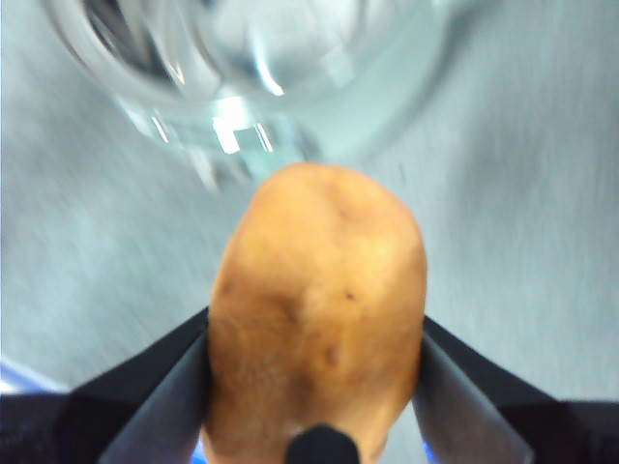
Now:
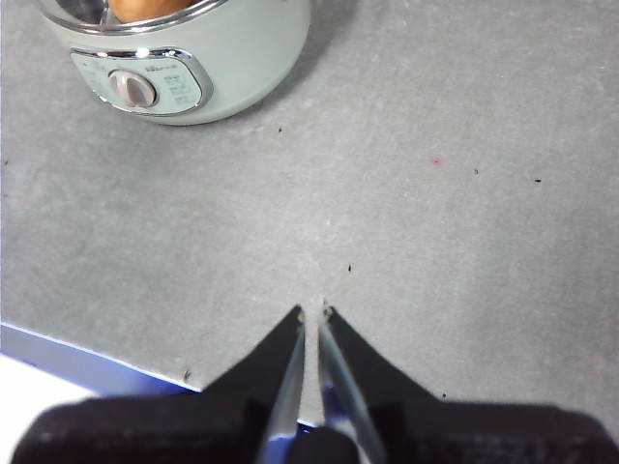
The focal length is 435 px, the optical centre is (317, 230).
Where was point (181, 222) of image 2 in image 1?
hidden
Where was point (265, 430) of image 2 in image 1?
on the gripper
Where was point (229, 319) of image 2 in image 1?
hidden
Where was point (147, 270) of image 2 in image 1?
hidden
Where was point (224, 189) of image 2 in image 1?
hidden
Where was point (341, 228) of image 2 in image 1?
[494, 329]
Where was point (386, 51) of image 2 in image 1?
[569, 51]
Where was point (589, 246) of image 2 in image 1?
out of view
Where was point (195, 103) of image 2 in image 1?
hidden
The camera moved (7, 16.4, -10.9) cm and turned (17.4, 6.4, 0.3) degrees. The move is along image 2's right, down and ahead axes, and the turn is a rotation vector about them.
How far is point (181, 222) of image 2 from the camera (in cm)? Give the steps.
Match in image 1: hidden, so can't triangulate
Depth ≈ 41.9 cm
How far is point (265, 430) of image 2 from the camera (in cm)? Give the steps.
Match in image 1: it moves with the camera, so can't triangulate
Depth ≈ 6.9 cm
